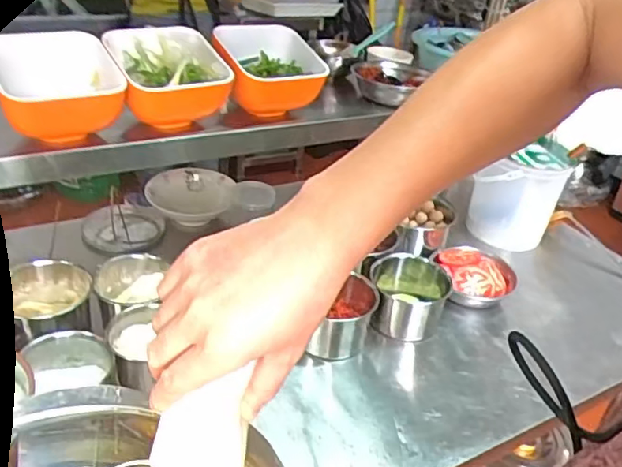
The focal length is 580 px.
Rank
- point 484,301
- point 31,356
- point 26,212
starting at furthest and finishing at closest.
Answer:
point 26,212
point 484,301
point 31,356

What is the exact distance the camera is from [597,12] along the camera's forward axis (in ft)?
1.20

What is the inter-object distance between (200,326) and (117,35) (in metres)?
0.64

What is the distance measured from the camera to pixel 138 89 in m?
0.76

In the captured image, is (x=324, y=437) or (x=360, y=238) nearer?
(x=360, y=238)

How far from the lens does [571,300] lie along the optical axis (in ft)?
3.61

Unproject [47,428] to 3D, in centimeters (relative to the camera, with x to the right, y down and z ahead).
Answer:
(-21.7, 16.1, 47.4)

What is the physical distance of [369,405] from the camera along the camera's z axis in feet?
2.71

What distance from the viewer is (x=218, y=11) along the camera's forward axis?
199.4 cm

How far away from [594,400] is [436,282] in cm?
31.1

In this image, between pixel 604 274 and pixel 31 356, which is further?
pixel 604 274

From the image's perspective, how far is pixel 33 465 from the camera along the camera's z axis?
47.2cm

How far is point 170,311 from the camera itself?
0.38m

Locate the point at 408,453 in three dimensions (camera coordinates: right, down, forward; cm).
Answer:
(13.0, 29.3, 76.5)

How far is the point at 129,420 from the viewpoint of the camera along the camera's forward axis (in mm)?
484

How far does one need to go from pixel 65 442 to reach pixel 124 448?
1.88 inches

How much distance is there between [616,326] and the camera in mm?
1036

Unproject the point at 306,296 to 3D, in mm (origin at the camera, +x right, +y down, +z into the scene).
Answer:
(-3, 38, 350)

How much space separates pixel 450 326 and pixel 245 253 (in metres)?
0.71

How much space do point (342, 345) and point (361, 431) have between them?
0.14 m

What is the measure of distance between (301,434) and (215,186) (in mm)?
602

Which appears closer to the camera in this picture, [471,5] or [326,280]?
[326,280]

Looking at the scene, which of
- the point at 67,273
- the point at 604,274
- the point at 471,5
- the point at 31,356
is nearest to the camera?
the point at 31,356
